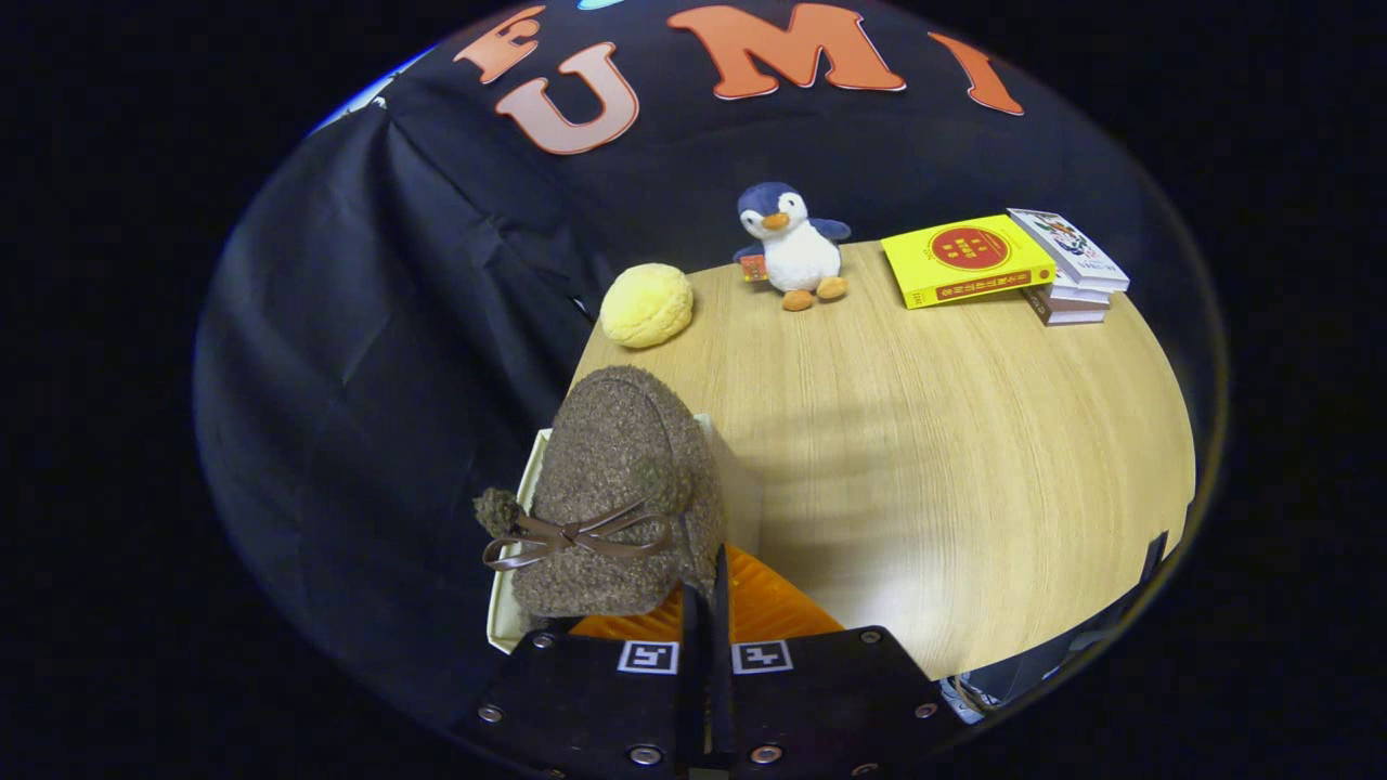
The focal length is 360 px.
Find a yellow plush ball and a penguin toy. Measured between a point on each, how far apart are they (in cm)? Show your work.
Yellow plush ball: at (647, 306), depth ≈ 52.9 cm
Penguin toy: at (794, 247), depth ≈ 46.5 cm
Gap across the image ≈ 23.9 cm
Depth gap = 52.9 − 46.5 = 6.4 cm
Distance = √(gap across the image² + depth gap²) = √(23.9² + 6.4²) = 24.7 cm
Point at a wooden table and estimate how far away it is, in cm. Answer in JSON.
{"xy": [921, 455], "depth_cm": 33.9}
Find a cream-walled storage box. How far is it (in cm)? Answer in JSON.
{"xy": [507, 607], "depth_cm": 23.6}
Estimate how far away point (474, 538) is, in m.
0.662
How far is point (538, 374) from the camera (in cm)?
96.9
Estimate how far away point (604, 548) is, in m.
0.113
